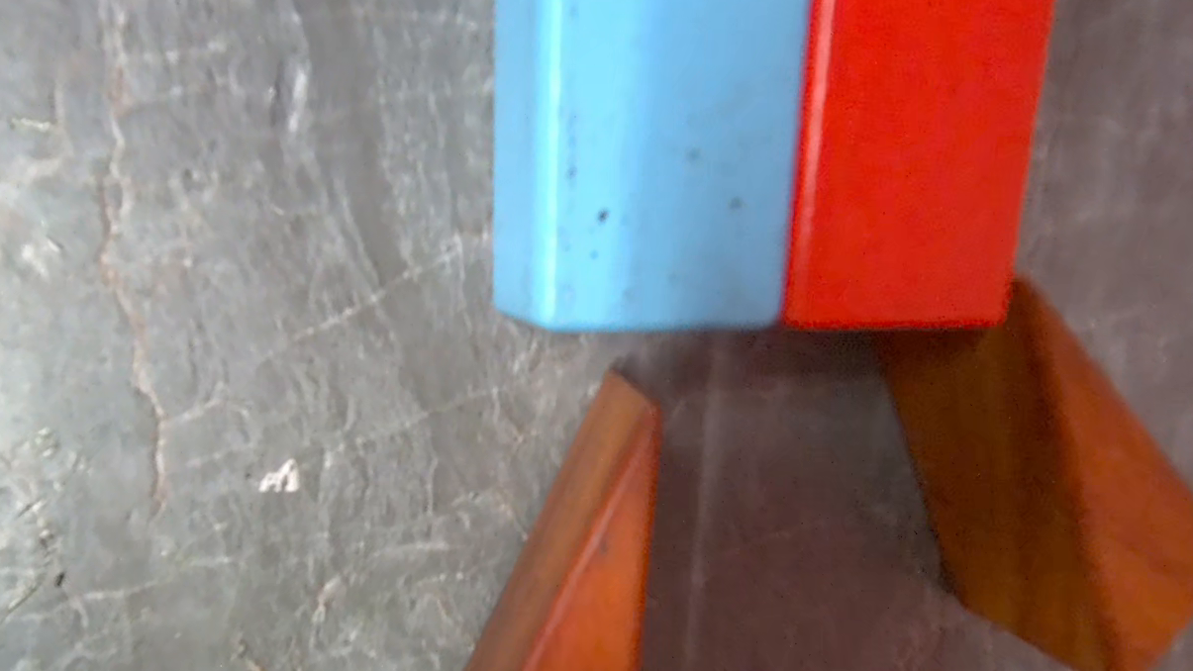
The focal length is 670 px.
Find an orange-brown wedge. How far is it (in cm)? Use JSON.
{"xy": [1056, 502], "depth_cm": 9.3}
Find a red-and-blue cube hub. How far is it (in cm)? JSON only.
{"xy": [777, 80], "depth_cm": 6.9}
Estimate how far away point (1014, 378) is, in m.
0.089
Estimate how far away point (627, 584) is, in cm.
8.1
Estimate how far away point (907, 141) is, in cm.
7.2
